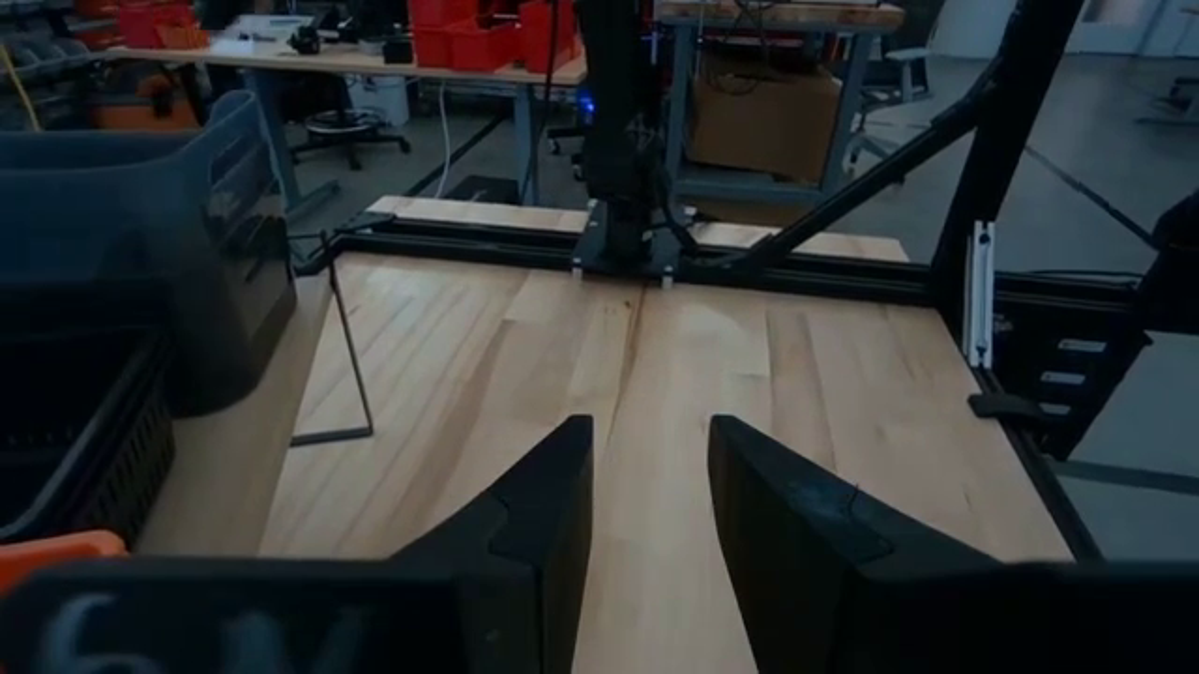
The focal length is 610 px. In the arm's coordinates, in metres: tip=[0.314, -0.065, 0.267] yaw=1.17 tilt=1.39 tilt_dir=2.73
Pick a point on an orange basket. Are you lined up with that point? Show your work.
Orange basket: at (72, 542)
Spot straight below the gripper: below the image
Offset right in the image ≈ -0.144 m
Offset up in the image ≈ 0.023 m
Image right, in the arm's axes = (cos(yaw), sin(yaw)) = (cos(1.17), sin(1.17)) = (0.390, 0.921)
Image up, in the arm's axes = (-sin(yaw), cos(yaw)) = (-0.921, 0.390)
Move = offset right * image right + offset up * image up = -0.144 * (0.390, 0.921) + 0.023 * (-0.921, 0.390) = (-0.077, -0.124) m
Target = tip + move = (0.314, -0.065) + (-0.077, -0.124) = (0.237, -0.189) m
Distance to move = sqrt((-0.077)^2 + (-0.124)^2) = 0.146 m
Lined up (within 0.02 m)? 0.146 >= 0.02, so no
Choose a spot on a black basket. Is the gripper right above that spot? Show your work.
Black basket: at (88, 465)
Spot straight below the gripper: below the image
Offset right in the image ≈ -0.173 m
Offset up in the image ≈ 0.062 m
Image right, in the arm's axes = (cos(yaw), sin(yaw)) = (cos(1.17), sin(1.17)) = (0.390, 0.921)
Image up, in the arm's axes = (-sin(yaw), cos(yaw)) = (-0.921, 0.390)
Move = offset right * image right + offset up * image up = -0.173 * (0.390, 0.921) + 0.062 * (-0.921, 0.390) = (-0.125, -0.135) m
Target = tip + move = (0.314, -0.065) + (-0.125, -0.135) = (0.189, -0.200) m
Distance to move = sqrt((-0.125)^2 + (-0.135)^2) = 0.184 m
Lined up (within 0.02 m)? 0.184 >= 0.02, so no
